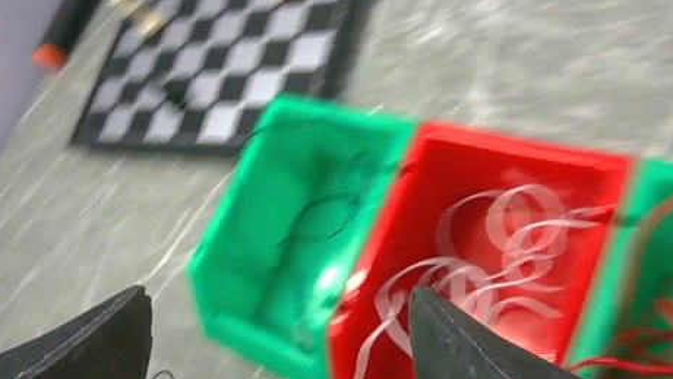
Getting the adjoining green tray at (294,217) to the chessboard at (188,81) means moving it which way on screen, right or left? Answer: Left.
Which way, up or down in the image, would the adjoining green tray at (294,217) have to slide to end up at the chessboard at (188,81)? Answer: Up.
